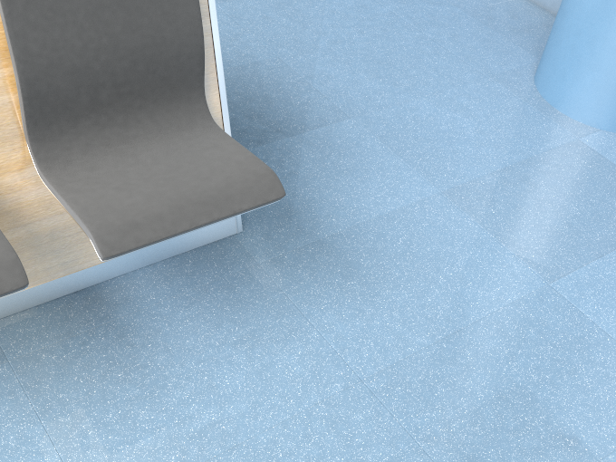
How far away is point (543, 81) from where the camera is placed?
3305mm

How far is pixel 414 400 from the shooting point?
6.71ft

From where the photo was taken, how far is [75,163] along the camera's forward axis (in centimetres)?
197

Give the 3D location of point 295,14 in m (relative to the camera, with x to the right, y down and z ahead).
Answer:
(-0.05, -0.97, 3.58)

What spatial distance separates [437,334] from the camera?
87.8 inches

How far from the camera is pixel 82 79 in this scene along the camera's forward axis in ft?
6.36

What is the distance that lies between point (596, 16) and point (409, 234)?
1.18 meters

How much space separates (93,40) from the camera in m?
1.92

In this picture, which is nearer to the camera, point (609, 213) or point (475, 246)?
point (475, 246)

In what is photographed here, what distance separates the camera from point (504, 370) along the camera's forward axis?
217 cm

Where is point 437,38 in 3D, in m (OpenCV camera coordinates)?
(0.58, -0.86, 3.58)

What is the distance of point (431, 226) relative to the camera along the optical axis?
258cm

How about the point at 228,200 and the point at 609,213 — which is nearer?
the point at 228,200

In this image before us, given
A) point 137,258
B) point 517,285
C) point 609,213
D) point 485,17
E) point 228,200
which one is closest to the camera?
point 228,200

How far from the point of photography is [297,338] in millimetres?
2153

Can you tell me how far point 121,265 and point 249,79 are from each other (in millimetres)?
1155

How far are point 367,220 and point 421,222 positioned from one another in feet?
0.59

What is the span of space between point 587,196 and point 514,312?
2.35ft

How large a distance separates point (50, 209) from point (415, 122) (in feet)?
4.89

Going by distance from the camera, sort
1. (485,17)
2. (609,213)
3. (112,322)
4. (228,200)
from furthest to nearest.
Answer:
(485,17)
(609,213)
(112,322)
(228,200)

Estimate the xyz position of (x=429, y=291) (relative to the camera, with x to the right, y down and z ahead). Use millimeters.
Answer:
(357, 177, 2358)

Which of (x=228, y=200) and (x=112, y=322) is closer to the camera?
(x=228, y=200)

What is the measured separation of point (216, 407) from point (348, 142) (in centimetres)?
124
